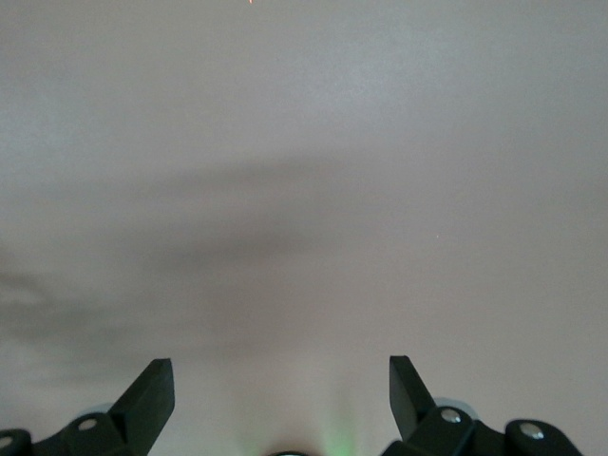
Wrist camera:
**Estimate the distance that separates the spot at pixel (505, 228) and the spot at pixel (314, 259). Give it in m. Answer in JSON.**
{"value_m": 0.289}

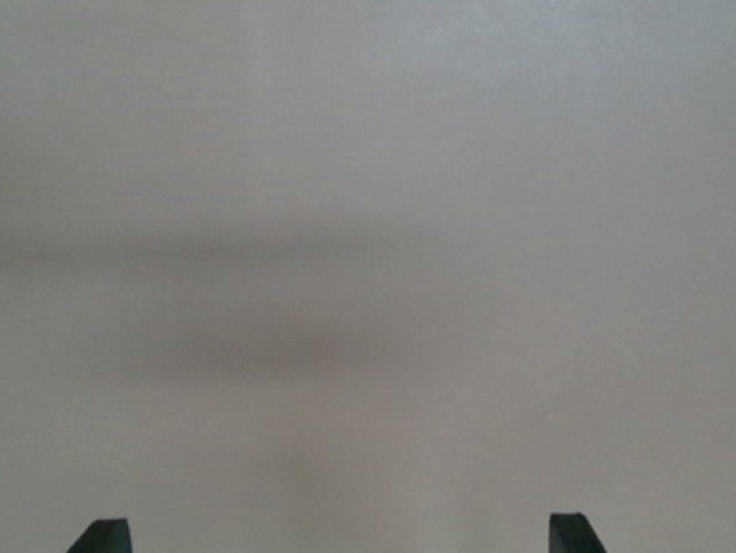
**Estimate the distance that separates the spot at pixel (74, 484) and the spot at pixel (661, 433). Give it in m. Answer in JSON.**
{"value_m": 0.589}

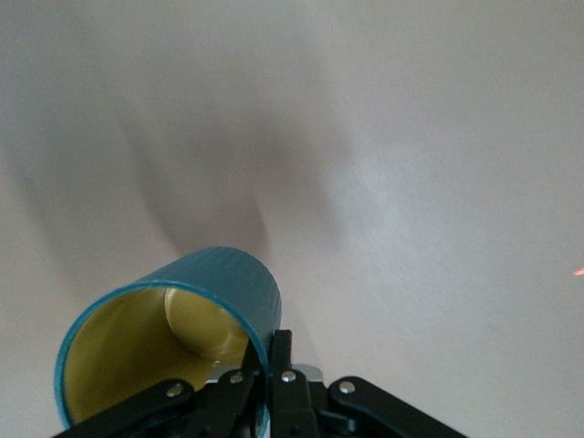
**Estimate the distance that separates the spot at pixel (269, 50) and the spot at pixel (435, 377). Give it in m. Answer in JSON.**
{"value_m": 0.293}

